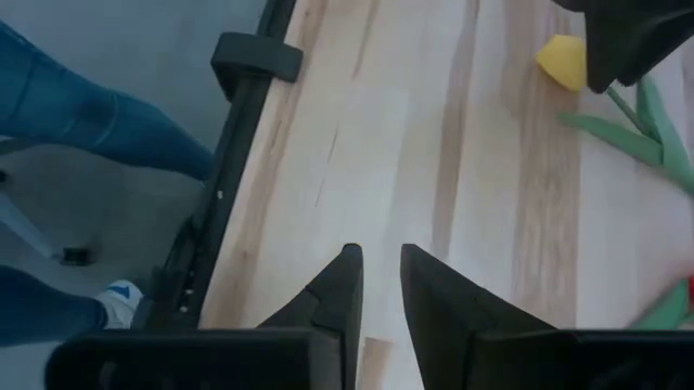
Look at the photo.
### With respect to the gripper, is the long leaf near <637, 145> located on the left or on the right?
right

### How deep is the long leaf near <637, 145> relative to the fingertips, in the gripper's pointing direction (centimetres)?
about 16.6 cm

